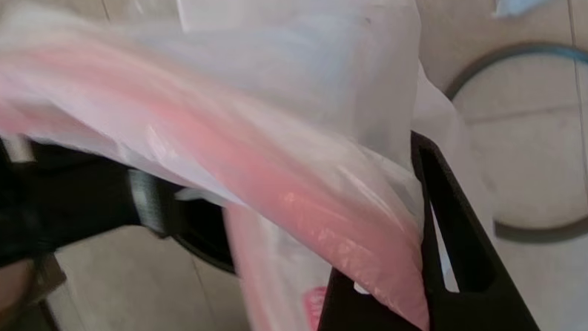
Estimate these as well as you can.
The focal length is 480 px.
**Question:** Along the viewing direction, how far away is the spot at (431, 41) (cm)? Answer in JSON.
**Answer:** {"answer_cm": 56.7}

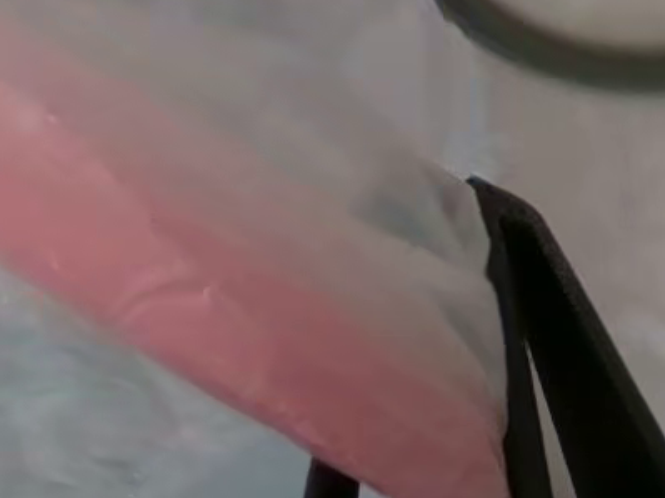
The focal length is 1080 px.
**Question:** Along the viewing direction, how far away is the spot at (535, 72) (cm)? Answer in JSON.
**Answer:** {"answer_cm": 47.0}

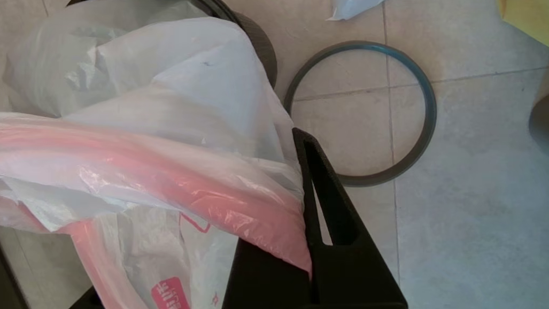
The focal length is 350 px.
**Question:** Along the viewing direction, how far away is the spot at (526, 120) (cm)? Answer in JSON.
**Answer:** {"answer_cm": 56.5}

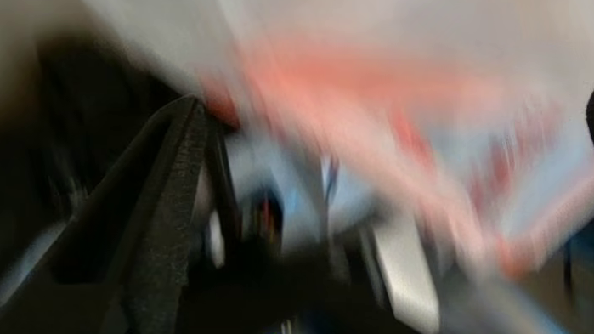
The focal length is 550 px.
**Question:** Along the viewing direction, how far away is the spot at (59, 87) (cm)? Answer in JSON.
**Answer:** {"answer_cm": 60.5}

